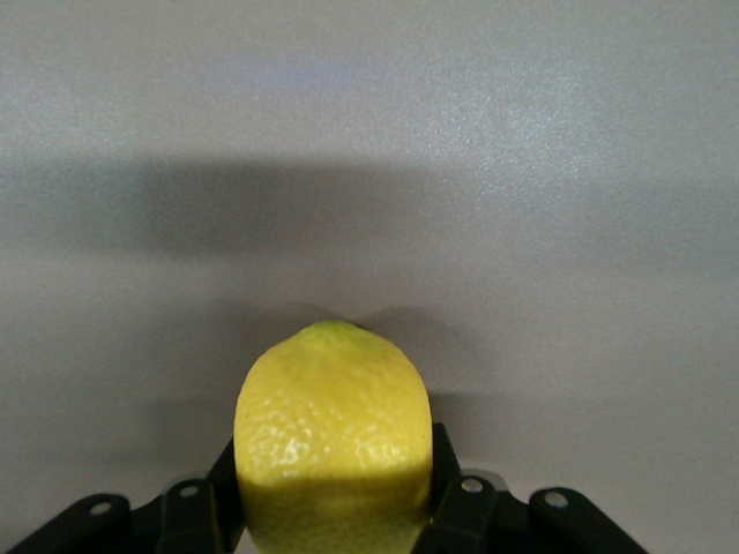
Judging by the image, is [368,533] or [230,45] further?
[230,45]

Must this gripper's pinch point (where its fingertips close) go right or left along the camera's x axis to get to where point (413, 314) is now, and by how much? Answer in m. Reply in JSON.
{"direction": "right", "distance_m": 0.025}

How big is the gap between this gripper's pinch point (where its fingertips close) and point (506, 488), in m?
0.06

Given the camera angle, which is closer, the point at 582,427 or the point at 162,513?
the point at 162,513

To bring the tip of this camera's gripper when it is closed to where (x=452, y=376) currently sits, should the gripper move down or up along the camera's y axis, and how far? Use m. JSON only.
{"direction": "up", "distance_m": 0.025}

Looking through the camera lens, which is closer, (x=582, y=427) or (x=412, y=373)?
(x=412, y=373)

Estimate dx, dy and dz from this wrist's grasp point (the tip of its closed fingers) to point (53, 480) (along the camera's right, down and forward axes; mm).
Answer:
(-110, 17, 5)

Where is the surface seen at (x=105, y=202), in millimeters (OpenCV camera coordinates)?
(-86, -25, 144)

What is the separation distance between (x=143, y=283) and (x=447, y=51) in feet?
0.40

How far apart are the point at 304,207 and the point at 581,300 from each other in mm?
97

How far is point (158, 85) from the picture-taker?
0.444ft

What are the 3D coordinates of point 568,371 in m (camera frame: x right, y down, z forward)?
(0.069, 0.032, 0.155)

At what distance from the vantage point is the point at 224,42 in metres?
0.13

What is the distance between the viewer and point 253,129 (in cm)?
13.8

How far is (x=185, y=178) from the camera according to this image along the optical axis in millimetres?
142

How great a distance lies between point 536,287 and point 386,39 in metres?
0.09

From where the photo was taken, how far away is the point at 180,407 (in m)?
0.16

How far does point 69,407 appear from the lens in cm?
16.1

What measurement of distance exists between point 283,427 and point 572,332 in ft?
0.33

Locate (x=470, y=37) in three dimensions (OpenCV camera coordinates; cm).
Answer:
(2.9, -7.1, 13.1)

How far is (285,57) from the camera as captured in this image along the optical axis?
133 mm

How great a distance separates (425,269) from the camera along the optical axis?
148 millimetres

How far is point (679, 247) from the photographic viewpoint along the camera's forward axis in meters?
0.14

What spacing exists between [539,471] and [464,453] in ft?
0.10

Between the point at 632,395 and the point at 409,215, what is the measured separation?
0.335 ft

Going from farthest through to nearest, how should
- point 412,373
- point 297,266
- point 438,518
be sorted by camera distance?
point 297,266 > point 412,373 > point 438,518

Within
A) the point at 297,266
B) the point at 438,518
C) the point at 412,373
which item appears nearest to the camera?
the point at 438,518
